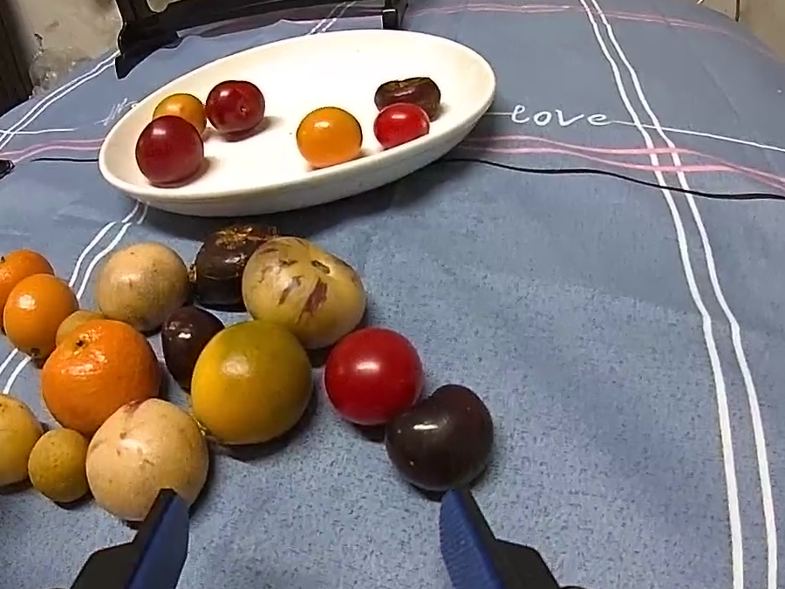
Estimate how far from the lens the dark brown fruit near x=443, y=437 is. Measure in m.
I'd say 0.146 metres.
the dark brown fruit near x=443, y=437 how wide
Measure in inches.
1.2 inches
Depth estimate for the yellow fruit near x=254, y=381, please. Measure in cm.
Roughly 16.1 centimetres.
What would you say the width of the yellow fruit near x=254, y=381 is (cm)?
3.9 centimetres
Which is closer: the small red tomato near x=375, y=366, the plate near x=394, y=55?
The small red tomato is in front.
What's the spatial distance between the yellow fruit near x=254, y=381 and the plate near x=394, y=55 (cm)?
Around 32.4 centimetres, point to point.
